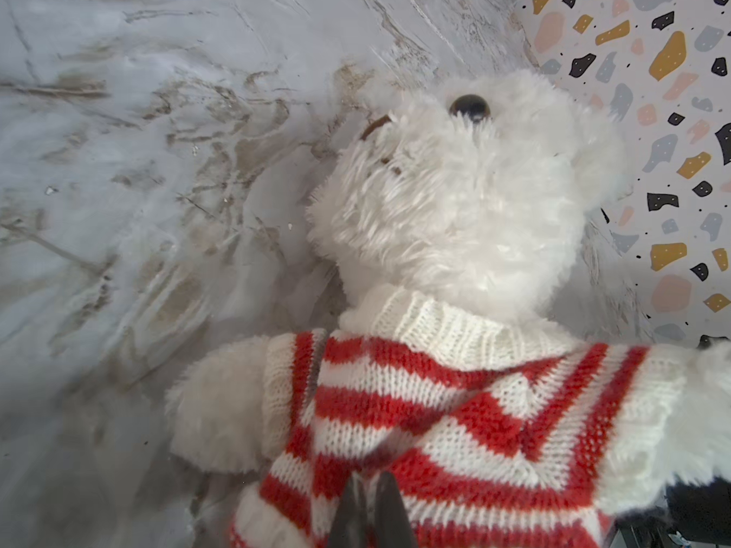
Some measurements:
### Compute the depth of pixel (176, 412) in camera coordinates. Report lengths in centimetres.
13.8 cm

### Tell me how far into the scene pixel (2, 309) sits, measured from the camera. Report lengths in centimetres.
12.5 cm

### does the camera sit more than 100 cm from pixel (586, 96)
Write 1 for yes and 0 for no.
0

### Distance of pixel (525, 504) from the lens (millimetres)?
96 mm

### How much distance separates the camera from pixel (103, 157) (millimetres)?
162 mm

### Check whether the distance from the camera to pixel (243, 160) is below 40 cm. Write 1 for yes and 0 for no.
1

